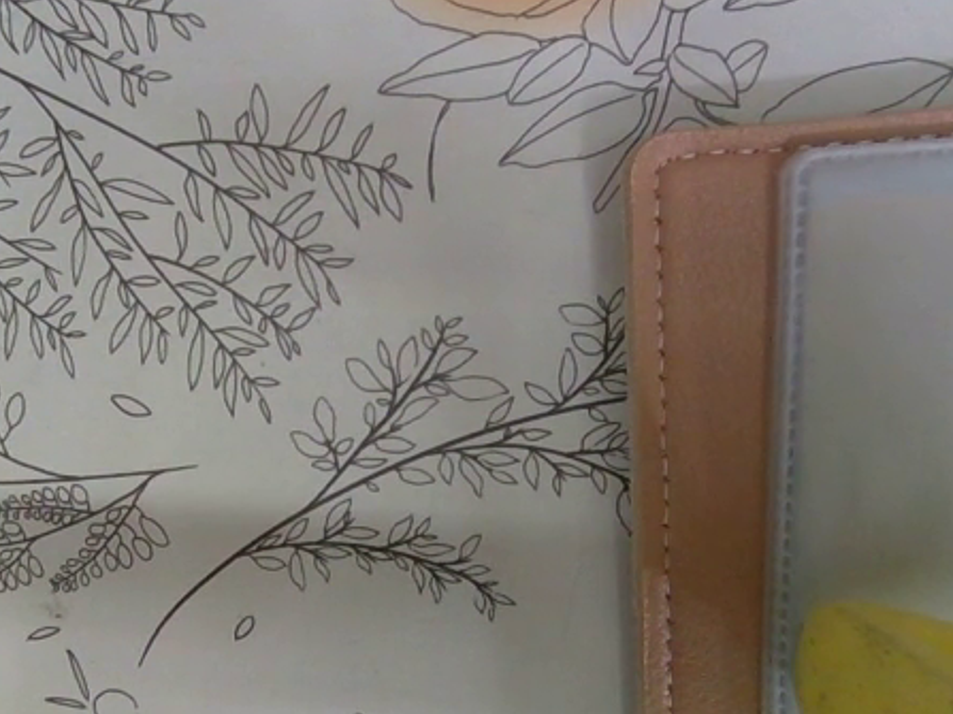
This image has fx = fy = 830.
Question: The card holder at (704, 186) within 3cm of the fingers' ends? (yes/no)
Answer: no

